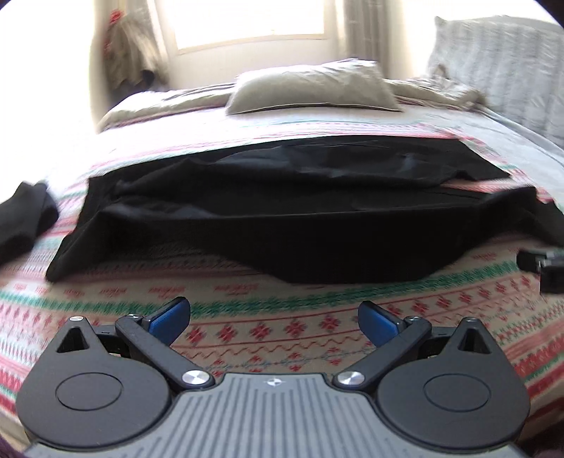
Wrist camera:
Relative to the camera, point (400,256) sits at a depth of 23.1 cm.
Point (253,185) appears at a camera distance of 34.0 cm.
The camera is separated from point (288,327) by 20.5 cm.
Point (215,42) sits 195.7 cm from the camera.
